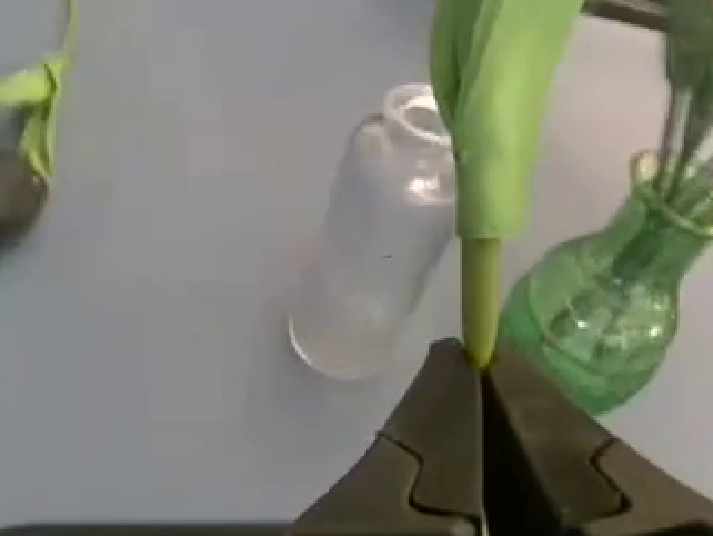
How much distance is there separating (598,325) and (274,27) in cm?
34.9

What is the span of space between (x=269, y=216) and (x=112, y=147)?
0.309ft

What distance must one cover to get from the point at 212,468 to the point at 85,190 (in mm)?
166

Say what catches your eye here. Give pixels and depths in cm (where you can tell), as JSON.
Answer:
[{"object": "clear vase", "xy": [378, 232]}, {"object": "green stem", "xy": [485, 285], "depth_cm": 10.3}]

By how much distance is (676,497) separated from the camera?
6.0cm

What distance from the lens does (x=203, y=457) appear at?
29.7cm

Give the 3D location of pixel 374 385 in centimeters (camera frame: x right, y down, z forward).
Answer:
(0.9, 5.6, 34.2)

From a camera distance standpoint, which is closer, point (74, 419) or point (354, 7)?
point (74, 419)

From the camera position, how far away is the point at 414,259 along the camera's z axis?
282mm

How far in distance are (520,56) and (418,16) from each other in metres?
0.54

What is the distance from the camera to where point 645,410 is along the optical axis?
1.237 feet

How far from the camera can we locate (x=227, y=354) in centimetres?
33.4

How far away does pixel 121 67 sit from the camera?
1.472ft

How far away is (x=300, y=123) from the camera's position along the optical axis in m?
0.46

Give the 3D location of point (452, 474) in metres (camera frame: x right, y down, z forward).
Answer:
(0.009, 0.019, 0.066)

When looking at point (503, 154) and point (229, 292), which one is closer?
point (503, 154)

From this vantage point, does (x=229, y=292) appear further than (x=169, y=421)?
Yes

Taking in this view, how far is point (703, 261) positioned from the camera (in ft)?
1.57
